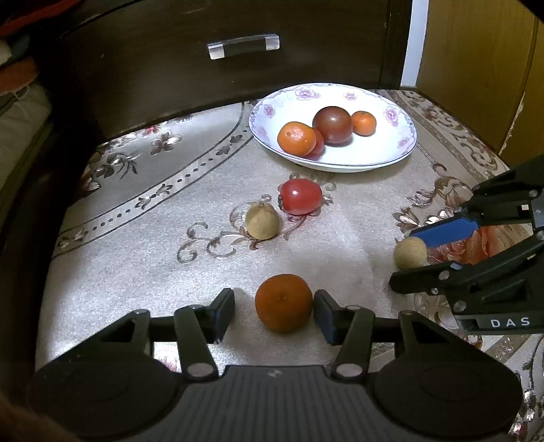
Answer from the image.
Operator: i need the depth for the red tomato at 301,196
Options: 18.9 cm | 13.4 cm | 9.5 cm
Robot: 18.9 cm
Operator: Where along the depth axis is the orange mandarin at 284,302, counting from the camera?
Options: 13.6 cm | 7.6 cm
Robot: 13.6 cm
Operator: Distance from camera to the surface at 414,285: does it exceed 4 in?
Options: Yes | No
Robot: Yes
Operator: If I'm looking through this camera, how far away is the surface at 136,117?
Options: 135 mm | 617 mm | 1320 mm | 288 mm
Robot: 288 mm
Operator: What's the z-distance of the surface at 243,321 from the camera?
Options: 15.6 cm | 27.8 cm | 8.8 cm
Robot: 15.6 cm
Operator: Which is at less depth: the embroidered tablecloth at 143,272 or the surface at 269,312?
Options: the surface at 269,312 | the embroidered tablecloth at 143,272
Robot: the surface at 269,312
